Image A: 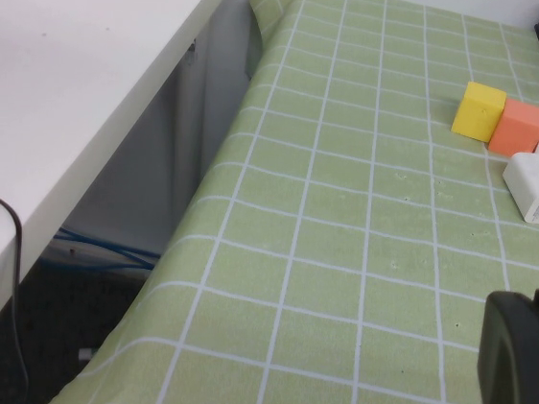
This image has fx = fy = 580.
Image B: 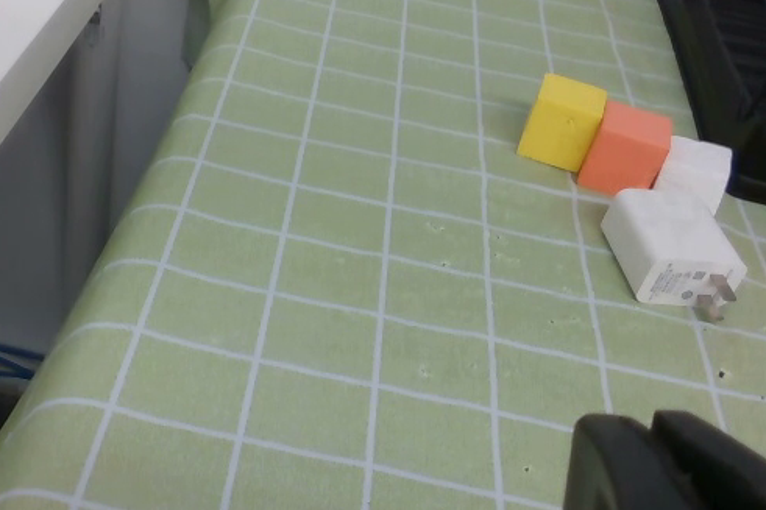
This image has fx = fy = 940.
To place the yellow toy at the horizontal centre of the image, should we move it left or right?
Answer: left
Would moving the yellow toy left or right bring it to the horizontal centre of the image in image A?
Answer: left
